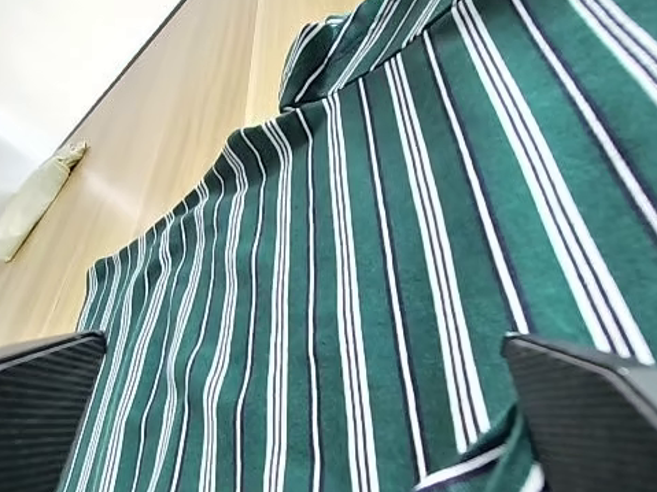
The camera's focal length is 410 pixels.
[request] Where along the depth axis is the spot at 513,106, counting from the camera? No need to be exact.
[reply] 16 cm.
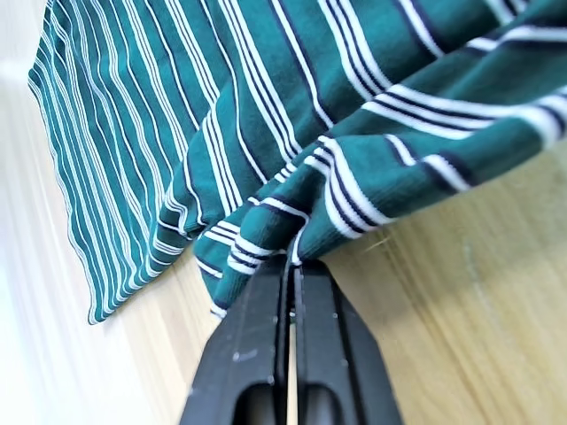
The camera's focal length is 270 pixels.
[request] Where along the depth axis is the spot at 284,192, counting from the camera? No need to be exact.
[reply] 9 cm.
